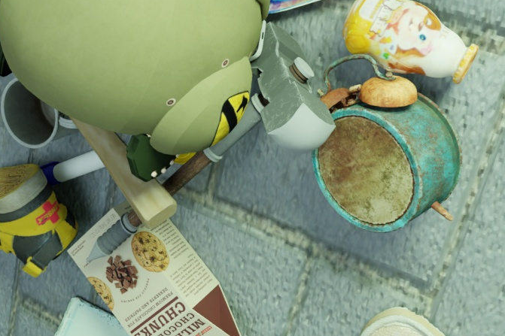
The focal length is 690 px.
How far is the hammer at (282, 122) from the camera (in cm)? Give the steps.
Edge pixels: (275, 24), (86, 262)
Real size parallel to the image plane ≈ 30.1 cm
Apparent size = √((275 − 86)² + (262 − 24)²) = 304 px
Distance from the camera = focal length × real size ÷ apparent size = 690 × 30.1 ÷ 304 = 68.3 cm
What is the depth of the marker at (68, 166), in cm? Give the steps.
Edge pixels: (45, 176), (100, 158)
Real size parallel to the image plane ≈ 7.0 cm
Apparent size = √((100 − 45)² + (176 − 158)²) = 58 px
Distance from the camera = focal length × real size ÷ apparent size = 690 × 7.0 ÷ 58 = 83.3 cm
